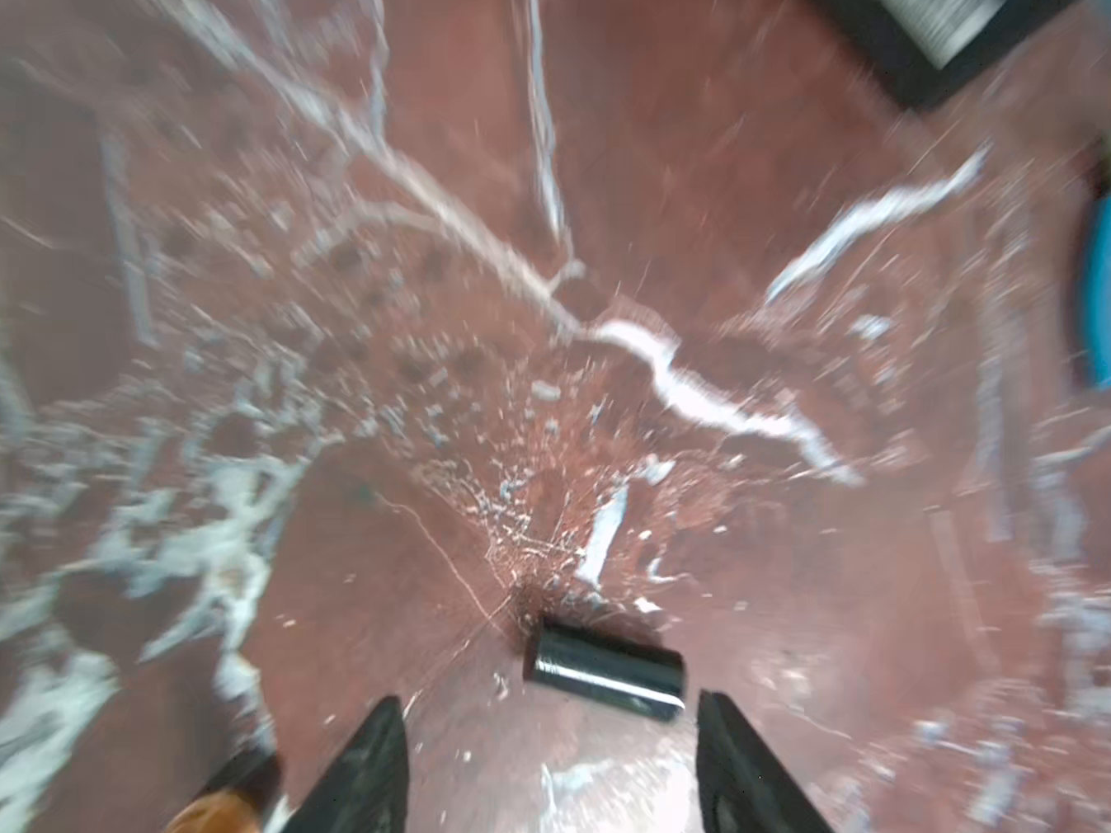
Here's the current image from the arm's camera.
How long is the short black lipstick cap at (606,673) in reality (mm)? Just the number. 52
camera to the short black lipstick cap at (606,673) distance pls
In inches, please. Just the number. 6.8
